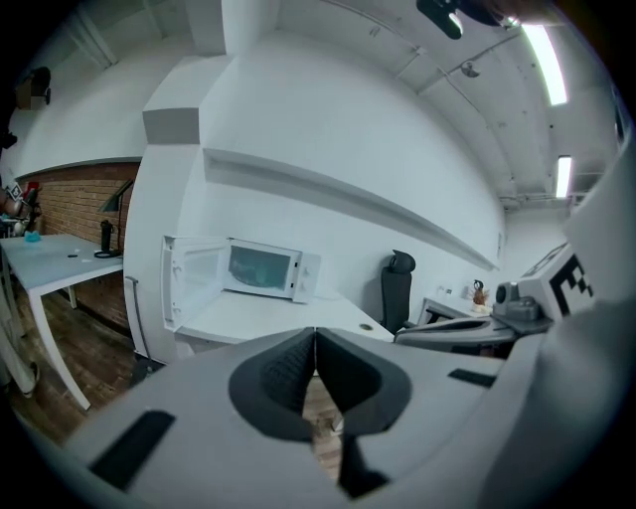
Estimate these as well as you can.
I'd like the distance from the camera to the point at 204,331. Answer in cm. I'd say 32.9 centimetres.
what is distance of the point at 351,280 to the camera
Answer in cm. The depth is 112.7 centimetres.
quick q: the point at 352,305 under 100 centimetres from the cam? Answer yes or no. yes
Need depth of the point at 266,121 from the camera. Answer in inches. It's about 26.8 inches away.
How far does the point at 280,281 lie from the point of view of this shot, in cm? 70.7 centimetres.
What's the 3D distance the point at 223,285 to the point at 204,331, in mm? About 315 millimetres, straight-line.
